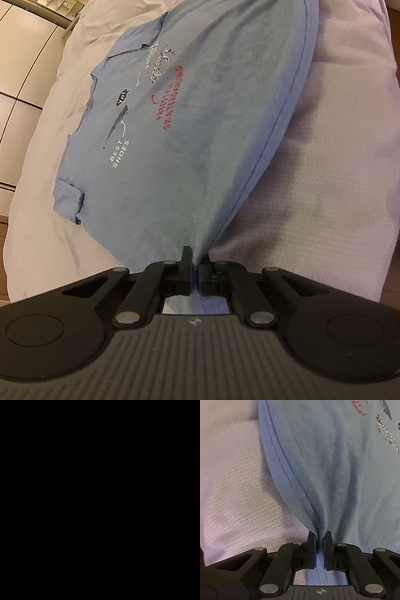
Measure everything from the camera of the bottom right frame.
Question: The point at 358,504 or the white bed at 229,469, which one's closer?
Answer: The white bed at 229,469

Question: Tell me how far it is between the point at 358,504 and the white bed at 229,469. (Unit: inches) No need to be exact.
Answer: 5 in

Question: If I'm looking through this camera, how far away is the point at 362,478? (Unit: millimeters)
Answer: 177 mm

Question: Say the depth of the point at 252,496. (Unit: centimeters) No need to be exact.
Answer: 14 cm

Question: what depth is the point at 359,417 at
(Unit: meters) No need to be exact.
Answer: 0.22 m

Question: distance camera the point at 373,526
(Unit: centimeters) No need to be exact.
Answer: 19 cm

